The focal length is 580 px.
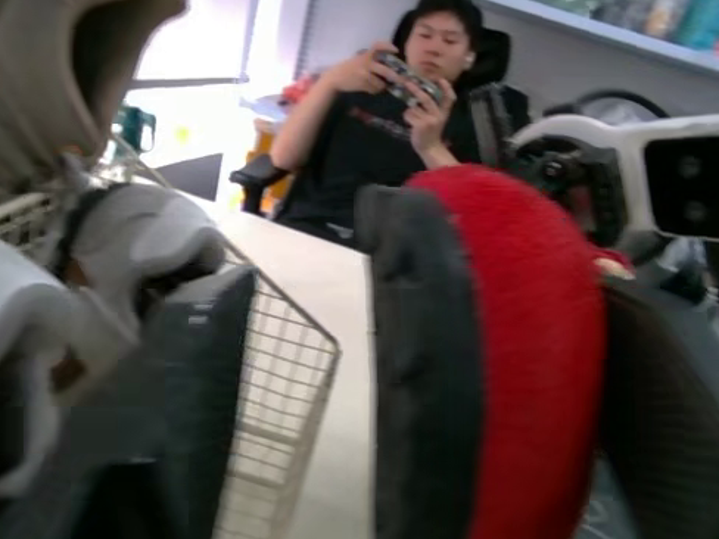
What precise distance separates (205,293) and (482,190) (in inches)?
1.75

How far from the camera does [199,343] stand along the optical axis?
0.072 meters

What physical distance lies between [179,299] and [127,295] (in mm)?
148

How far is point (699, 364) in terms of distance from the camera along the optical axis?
0.067 m

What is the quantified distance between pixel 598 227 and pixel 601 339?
16.2 cm

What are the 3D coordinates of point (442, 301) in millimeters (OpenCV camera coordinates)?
(11, 4, 73)

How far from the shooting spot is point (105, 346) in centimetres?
21.8

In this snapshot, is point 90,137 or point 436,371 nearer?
point 436,371

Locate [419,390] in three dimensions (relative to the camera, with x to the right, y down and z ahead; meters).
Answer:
(0.007, 0.015, 0.072)

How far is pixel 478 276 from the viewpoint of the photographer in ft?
0.247

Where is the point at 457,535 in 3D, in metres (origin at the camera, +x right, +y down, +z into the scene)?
(0.012, 0.032, 0.071)

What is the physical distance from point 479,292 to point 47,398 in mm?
121

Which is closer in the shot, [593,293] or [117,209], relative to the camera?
[593,293]

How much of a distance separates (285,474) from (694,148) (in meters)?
0.294

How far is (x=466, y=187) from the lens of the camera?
89 mm

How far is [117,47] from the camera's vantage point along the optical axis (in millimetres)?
249

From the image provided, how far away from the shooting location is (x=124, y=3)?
0.767 ft

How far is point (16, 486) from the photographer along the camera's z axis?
133 mm

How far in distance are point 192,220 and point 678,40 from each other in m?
1.600

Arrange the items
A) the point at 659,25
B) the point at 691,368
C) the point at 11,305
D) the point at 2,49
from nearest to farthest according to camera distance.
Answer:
the point at 691,368 < the point at 11,305 < the point at 2,49 < the point at 659,25

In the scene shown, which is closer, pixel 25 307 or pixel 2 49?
pixel 25 307

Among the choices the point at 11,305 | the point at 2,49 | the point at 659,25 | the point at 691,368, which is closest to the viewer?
the point at 691,368

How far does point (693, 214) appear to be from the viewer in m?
0.217
